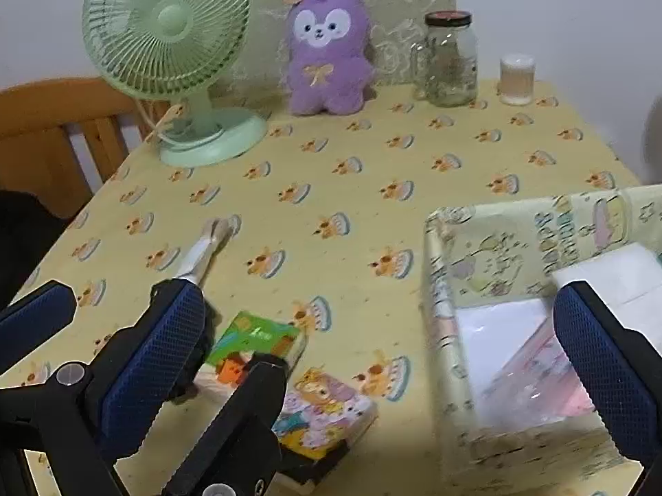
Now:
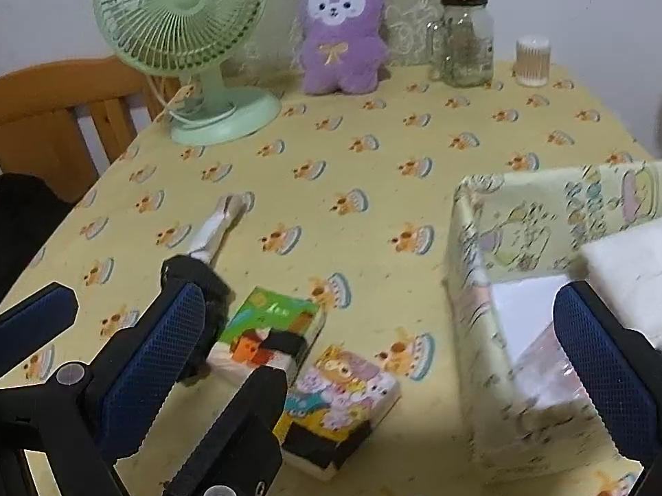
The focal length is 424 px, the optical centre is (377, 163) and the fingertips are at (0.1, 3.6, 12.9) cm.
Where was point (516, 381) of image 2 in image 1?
[474, 409]
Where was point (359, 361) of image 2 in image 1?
[336, 383]
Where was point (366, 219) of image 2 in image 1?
[348, 243]
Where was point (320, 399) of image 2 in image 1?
[300, 419]
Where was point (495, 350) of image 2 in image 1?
[454, 380]
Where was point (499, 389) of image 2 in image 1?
[457, 417]
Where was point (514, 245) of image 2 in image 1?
[486, 273]
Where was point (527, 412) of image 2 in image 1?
[481, 440]
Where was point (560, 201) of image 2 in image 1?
[530, 230]
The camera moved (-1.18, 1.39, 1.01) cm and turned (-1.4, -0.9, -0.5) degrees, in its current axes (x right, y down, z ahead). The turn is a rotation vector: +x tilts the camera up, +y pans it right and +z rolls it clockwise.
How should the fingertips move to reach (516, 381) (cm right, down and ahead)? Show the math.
In image 1: (474, 409)
Lens distortion: too large to triangulate
Depth: about 13.7 cm
Right of the camera: about 5.1 cm
Down from the camera: about 8.1 cm
From the fingertips = (right, down, depth) - fingertips = (5.1, 8.1, 13.7) - (0.1, 3.6, 12.9) = (5.0, 4.5, 0.8) cm
Between the fingers? no
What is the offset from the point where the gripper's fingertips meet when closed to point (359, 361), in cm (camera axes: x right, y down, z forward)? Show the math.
In image 1: (336, 383)
Lens distortion: too large to triangulate
Depth: about 22.9 cm
Right of the camera: about -1.1 cm
Down from the camera: about 11.6 cm
From the fingertips = (right, down, depth) - fingertips = (-1.1, 11.6, 22.9) - (0.1, 3.6, 12.9) = (-1.2, 8.0, 10.0) cm
Between the fingers? no
